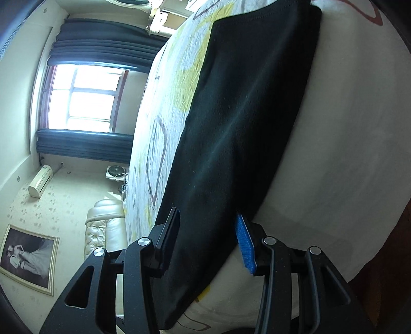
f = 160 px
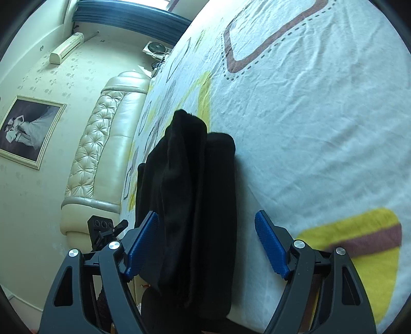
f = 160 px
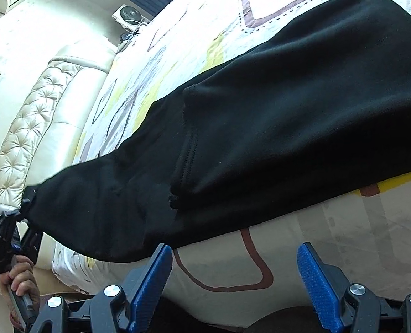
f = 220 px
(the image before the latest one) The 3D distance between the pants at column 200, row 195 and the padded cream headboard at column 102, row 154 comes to 132.6cm.
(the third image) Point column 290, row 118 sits 13.4cm from the camera.
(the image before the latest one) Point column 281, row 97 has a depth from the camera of 11.2cm.
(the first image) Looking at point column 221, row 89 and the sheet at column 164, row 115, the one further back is the sheet at column 164, row 115.
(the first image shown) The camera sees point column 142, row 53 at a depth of 210.9cm.
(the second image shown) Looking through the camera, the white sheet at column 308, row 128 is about 8.9cm away.
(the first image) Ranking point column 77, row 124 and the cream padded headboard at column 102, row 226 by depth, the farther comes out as point column 77, row 124.
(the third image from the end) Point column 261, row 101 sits 10.1cm from the camera.
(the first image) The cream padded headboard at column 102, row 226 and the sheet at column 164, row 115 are 175.3cm apart.
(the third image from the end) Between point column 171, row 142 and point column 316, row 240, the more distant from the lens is point column 171, row 142.
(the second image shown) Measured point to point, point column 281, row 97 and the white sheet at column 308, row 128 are 4.1cm apart.
